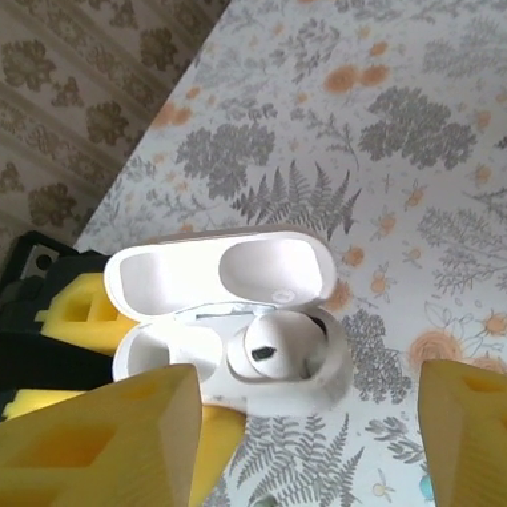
**Held up at the same distance, which would hide a larger area of the wall behind it, the white earbud at [280, 346] or the white case at [194, 288]?**
the white case

**A slot cut to match the width of the white earbud at [280, 346] is used for the white case at [194, 288]. Is the slot too narrow or too wide for it?**
too narrow

